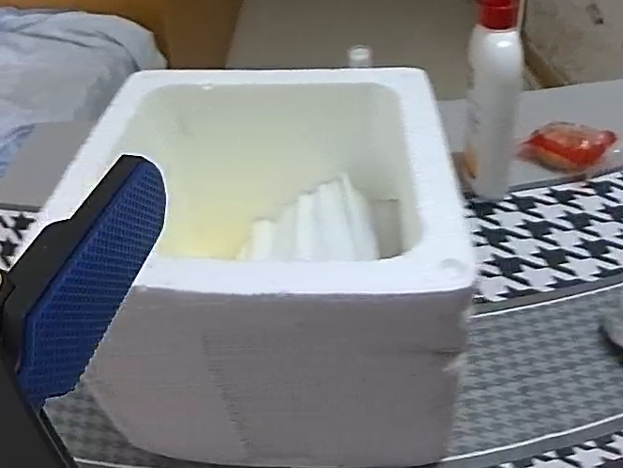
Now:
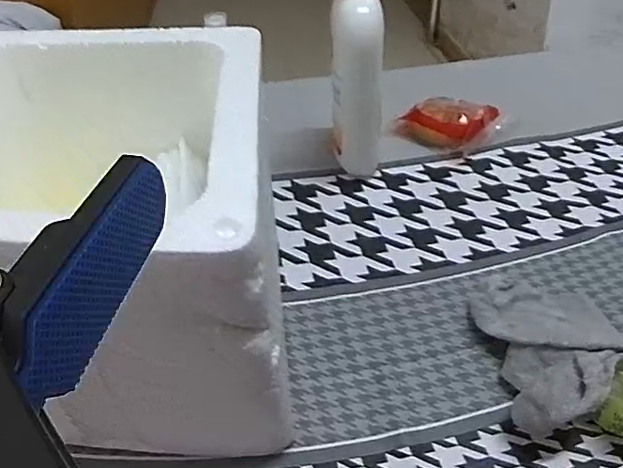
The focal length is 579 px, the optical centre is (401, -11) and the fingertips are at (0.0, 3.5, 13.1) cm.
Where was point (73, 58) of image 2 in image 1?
[236, 98]
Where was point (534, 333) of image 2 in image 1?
out of view
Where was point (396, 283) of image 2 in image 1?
[533, 301]
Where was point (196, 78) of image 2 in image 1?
[364, 118]
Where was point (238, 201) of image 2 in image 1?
[456, 242]
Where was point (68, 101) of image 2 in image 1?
[228, 138]
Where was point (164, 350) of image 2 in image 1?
[363, 376]
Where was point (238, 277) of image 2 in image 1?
[457, 310]
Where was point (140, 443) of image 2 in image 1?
[306, 459]
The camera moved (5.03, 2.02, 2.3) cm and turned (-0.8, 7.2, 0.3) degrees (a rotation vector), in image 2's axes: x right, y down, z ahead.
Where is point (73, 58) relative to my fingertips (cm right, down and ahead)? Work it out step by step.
Match in image 1: (236, 98)
Lens distortion: too large to triangulate
Depth by eye ≈ 28.5 cm
Right of the camera ≈ -18.3 cm
Down from the camera ≈ 3.9 cm
Offset = (right, down, depth) − fingertips = (-18.3, 3.9, 28.5) − (0.0, 3.5, 13.1) = (-18.3, 0.4, 15.4) cm
Between the fingers? no
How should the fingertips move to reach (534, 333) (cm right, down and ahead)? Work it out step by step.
Match in image 1: out of view, so can't triangulate
Depth by eye ≈ 27.0 cm
Right of the camera ≈ 7.3 cm
Down from the camera ≈ 18.8 cm
Offset = (right, down, depth) − fingertips = (7.3, 18.8, 27.0) − (0.0, 3.5, 13.1) = (7.3, 15.3, 13.9) cm
Between the fingers? no
